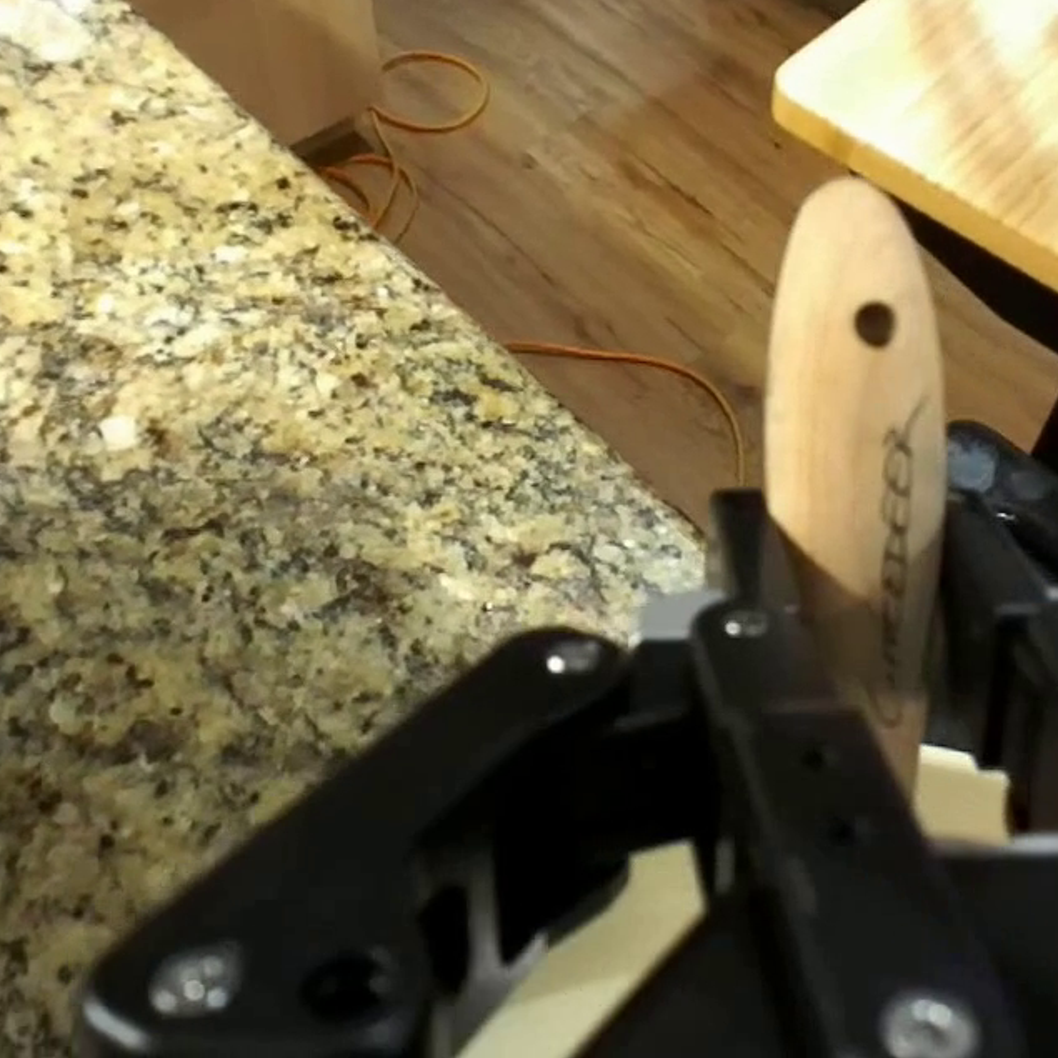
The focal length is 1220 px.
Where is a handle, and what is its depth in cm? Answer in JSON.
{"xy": [853, 440], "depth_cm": 14.8}
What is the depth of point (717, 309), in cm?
164.4
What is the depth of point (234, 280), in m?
0.481
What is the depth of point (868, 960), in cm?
7.4
